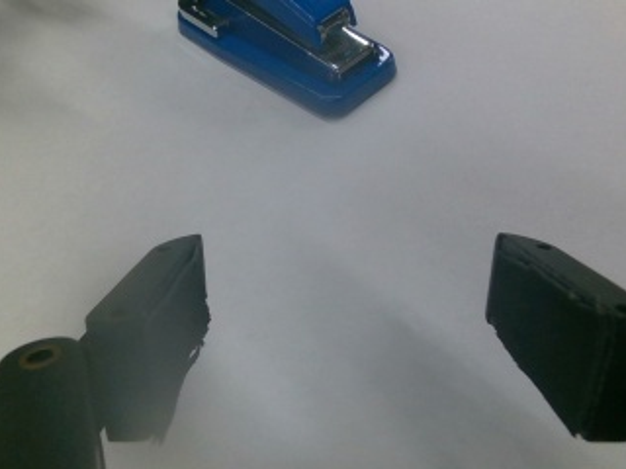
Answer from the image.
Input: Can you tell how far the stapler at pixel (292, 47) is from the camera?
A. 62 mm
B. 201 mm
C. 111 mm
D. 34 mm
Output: B
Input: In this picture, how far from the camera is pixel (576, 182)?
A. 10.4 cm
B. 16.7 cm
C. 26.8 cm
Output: B
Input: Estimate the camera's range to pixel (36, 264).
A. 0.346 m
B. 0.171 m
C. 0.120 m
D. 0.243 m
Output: B
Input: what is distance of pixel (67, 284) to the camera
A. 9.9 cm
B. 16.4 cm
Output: B
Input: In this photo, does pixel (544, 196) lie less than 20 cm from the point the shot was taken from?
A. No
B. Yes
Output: B
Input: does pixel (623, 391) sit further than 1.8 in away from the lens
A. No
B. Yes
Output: B
